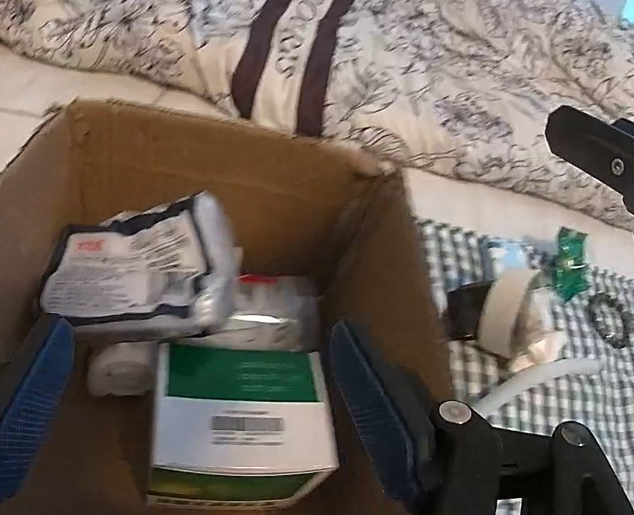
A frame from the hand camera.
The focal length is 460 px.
Estimate the camera's range to the spot at column 386, row 70.
(A) 579 millimeters (B) 311 millimeters
Answer: (A)
Tell me how far into the scene the spot at column 429, row 185 sits, measured from the camera.
(A) 354 millimeters (B) 1398 millimeters (C) 559 millimeters (D) 884 millimeters
Answer: (C)
Can you estimate how far the spot at column 369, row 65 is from the spot at column 368, row 257?
(A) 795 millimeters (B) 374 millimeters
Answer: (B)
In this picture, how far from the camera is the spot at column 572, row 21?
(A) 76 millimeters (B) 730 millimeters (C) 343 millimeters (D) 161 millimeters
Answer: (B)
How far does the camera sit from the spot at column 132, row 259?
(A) 54 millimeters (B) 25 millimeters (C) 256 millimeters (D) 117 millimeters
Answer: (C)
For this image, determine the depth of the spot at column 141, row 308.
(A) 117 millimeters (B) 231 millimeters
Answer: (B)
The spot at column 369, row 65 — depth?
(A) 574 millimeters (B) 269 millimeters
Answer: (A)
distance camera the spot at column 368, row 257
(A) 142 millimeters (B) 300 millimeters (C) 636 millimeters
Answer: (B)
